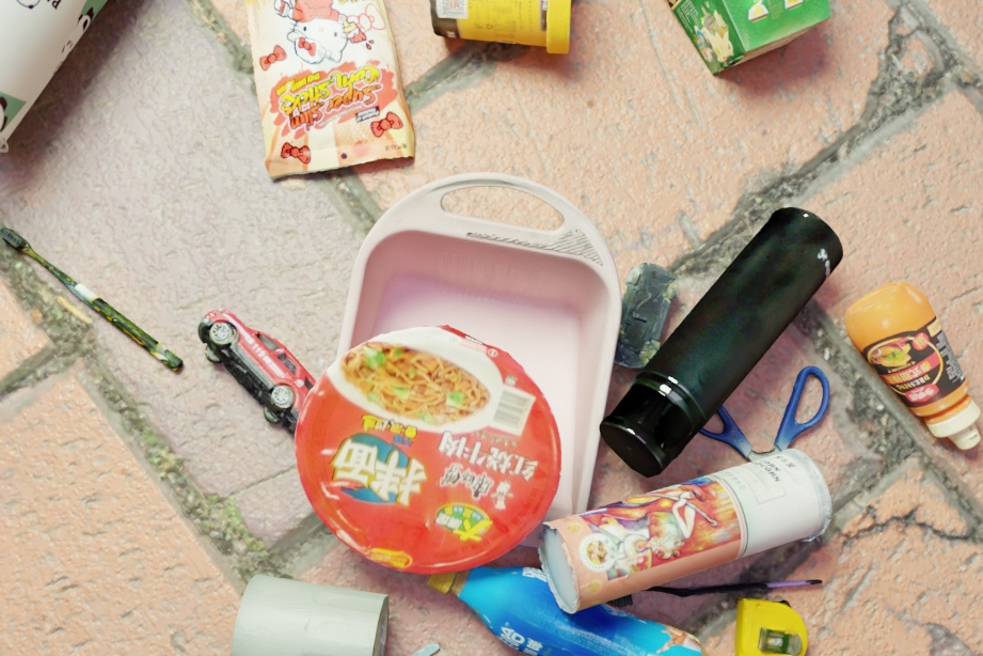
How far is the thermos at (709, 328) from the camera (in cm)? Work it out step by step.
Opposite edges: (821, 219), (620, 460)
Actual span across the line of sight ~ 25.0 cm
Span in the image = sqrt((821 - 620)**2 + (460 - 219)**2) = 314 px
Focal length ~ 980 px
Depth = focal length * actual span / span in the image = 980 * 25.0 / 314 = 78.0 cm
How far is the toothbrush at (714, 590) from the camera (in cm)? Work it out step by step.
Opposite edges: (607, 603), (822, 580)
Actual span across the line of sight ~ 17.6 cm
Span in the image = sqrt((822 - 607)**2 + (603 - 580)**2) = 216 px
Depth = focal length * actual span / span in the image = 980 * 17.6 / 216 = 79.9 cm
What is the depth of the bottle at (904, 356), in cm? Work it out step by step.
Opposite edges: (879, 287), (964, 450)
Actual span across the line of sight ~ 15.1 cm
Span in the image = sqrt((964 - 879)**2 + (450 - 287)**2) = 184 px
Depth = focal length * actual span / span in the image = 980 * 15.1 / 184 = 80.4 cm
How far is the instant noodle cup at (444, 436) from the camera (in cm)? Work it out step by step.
Opposite edges: (294, 449), (561, 449)
Actual span across the line of sight ~ 19.8 cm
Span in the image = 561 - 294 = 267 px
Depth = focal length * actual span / span in the image = 980 * 19.8 / 267 = 72.7 cm
